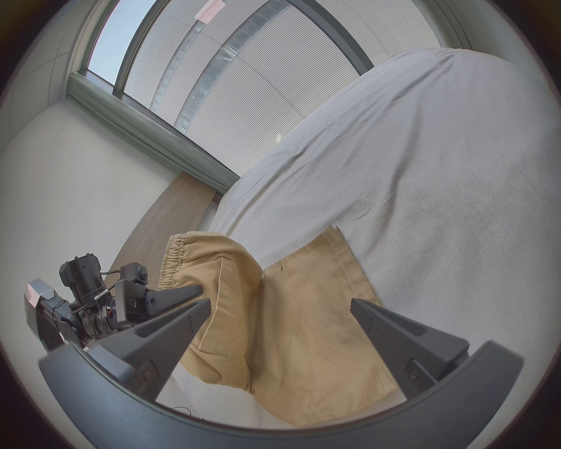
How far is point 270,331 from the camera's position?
24.3 centimetres

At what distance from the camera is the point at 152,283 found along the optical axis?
727mm

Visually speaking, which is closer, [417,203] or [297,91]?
[417,203]

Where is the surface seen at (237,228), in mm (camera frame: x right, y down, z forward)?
(-181, 16, 639)

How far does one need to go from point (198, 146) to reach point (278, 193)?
114.7cm

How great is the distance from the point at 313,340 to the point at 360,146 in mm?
410

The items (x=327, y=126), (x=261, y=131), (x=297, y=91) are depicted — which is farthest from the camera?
(x=261, y=131)

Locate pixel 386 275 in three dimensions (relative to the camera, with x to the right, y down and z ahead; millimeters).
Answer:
(133, 64, 160)

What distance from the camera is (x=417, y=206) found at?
0.533 ft

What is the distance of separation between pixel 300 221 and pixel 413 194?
231 millimetres

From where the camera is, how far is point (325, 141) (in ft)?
1.544

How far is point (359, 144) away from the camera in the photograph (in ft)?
1.064

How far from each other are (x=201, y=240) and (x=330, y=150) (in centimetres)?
41.7

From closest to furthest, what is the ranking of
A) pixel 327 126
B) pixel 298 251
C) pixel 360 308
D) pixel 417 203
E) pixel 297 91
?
pixel 360 308 → pixel 417 203 → pixel 298 251 → pixel 327 126 → pixel 297 91

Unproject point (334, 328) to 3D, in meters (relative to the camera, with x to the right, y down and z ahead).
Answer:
(0.074, 0.140, 0.174)

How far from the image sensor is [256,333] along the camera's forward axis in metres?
0.259

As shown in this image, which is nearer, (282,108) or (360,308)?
(360,308)

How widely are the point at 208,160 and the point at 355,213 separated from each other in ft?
4.389

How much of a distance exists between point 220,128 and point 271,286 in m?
1.303

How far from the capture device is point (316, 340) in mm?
181

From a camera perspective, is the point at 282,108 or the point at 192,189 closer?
the point at 282,108

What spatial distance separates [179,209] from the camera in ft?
3.576

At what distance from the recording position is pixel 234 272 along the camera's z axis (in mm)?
205
